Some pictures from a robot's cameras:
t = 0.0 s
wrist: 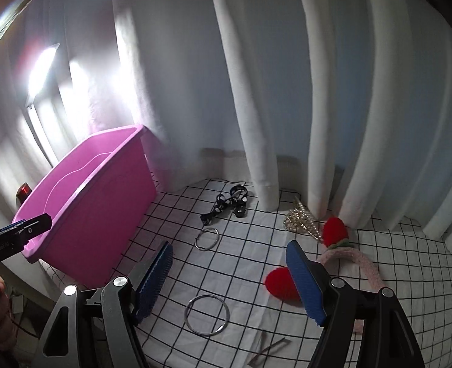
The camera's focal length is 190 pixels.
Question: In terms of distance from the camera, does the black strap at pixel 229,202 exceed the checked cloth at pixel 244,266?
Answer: Yes

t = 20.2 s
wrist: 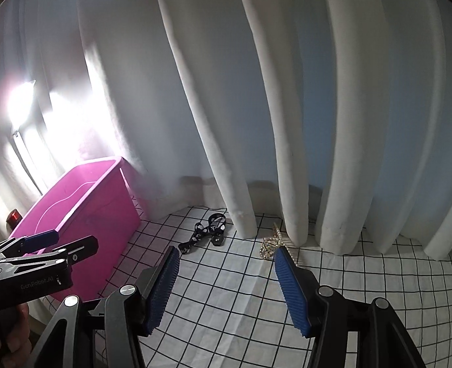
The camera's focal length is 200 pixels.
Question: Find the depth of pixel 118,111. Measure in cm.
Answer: 33.3 cm

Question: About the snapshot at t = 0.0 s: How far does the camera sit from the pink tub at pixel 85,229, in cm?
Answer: 23.9 cm

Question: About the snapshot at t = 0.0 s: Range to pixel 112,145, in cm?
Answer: 42.8 cm

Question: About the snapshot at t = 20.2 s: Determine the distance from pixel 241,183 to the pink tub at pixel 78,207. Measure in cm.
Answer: 29.2 cm

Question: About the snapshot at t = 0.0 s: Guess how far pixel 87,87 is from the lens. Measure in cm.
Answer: 33.8 cm

